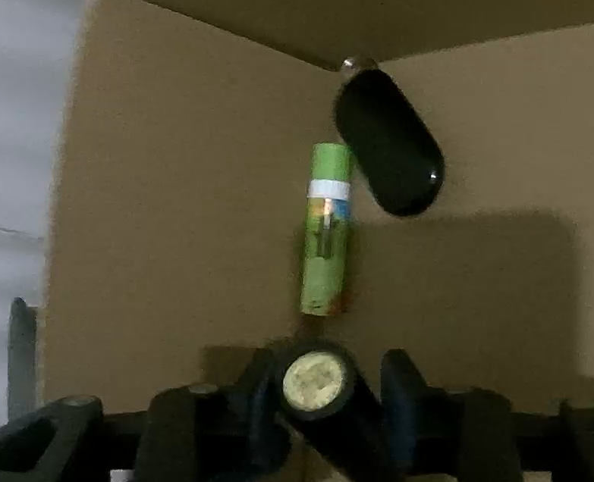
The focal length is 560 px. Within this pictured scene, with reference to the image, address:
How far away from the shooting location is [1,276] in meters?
0.98

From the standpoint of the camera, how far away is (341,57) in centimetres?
20.3

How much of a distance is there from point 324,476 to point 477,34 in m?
0.17

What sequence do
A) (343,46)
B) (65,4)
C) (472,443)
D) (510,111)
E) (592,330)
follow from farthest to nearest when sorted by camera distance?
(65,4)
(343,46)
(510,111)
(592,330)
(472,443)

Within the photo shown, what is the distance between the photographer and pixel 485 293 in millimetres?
167

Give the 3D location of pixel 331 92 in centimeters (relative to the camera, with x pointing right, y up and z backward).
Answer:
(1.3, 5.8, -21.4)

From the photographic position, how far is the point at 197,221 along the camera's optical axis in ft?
0.60

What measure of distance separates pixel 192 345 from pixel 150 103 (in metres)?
0.08

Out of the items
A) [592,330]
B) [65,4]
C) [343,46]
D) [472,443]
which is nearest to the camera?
[472,443]

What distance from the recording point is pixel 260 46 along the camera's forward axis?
0.19m

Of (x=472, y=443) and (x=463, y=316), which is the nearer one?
(x=472, y=443)

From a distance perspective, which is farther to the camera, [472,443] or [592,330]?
[592,330]

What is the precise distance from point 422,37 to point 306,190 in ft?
0.23

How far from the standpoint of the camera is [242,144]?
19.2 centimetres

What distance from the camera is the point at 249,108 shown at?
193mm

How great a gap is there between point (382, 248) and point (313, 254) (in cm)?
2.5

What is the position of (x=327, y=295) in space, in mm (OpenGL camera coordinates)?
(11, -20, -204)

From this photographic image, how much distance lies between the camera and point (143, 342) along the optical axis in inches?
6.79

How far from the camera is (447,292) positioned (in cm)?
17.8

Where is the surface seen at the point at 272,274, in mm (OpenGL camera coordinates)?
(-9, -12, -201)

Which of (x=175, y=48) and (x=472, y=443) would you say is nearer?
(x=472, y=443)

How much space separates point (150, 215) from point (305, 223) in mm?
61

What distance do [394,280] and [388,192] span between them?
33 mm
